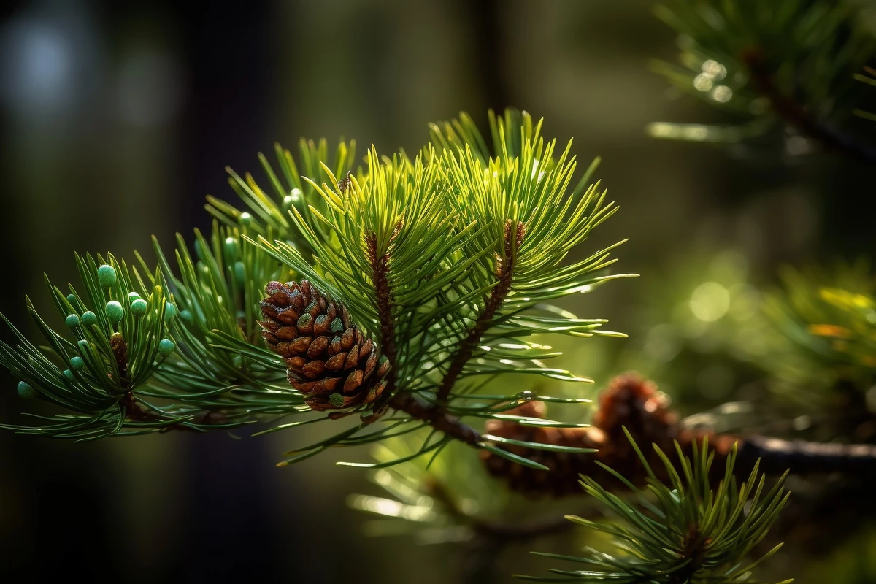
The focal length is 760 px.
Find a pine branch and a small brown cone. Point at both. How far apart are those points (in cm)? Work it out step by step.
Pine branch: pixel (488, 310), depth ≈ 23.8 cm
Small brown cone: pixel (320, 347), depth ≈ 21.6 cm
Gap in the image plane ≈ 5.0 cm
Depth gap = 23.8 − 21.6 = 2.2 cm
Straight-line distance = √(gap in the image plane² + depth gap²) = √(5.0² + 2.2²) = 5.5 cm
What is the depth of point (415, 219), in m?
0.217
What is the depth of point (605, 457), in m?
0.295
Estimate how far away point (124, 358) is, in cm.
23.2
